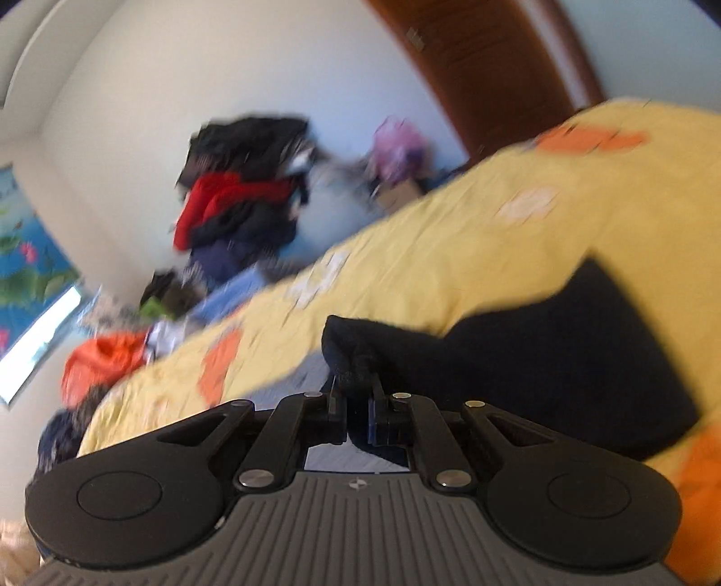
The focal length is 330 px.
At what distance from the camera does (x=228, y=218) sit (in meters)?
1.40

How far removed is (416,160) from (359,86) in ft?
2.01

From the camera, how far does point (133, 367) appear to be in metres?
0.72

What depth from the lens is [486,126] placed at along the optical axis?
1754 millimetres

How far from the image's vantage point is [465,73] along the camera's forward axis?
158.2 centimetres

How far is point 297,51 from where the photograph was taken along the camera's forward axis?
1602 millimetres

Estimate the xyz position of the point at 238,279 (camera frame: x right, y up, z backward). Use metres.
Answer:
(-0.256, 0.046, -0.712)

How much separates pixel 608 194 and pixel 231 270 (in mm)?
1446

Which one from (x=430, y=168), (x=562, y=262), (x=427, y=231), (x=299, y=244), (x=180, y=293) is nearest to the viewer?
(x=562, y=262)

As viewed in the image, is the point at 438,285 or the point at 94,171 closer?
the point at 438,285

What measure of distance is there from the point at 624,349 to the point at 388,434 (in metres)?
0.13

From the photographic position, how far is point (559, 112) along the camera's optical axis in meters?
1.62

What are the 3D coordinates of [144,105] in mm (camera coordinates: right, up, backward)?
(-1494, 1392, -1743)

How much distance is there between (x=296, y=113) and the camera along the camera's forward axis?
1.82m

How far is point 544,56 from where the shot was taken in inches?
56.46

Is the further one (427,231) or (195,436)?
(427,231)

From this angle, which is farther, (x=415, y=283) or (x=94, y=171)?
(x=94, y=171)

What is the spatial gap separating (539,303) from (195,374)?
444 mm

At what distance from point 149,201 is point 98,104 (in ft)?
3.23

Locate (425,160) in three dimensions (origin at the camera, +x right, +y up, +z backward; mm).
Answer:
(395, 782, -1738)

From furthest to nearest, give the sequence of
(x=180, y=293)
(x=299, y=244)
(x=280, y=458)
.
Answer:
1. (x=180, y=293)
2. (x=299, y=244)
3. (x=280, y=458)

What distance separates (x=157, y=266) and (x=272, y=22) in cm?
207.2

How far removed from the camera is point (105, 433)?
0.49 meters
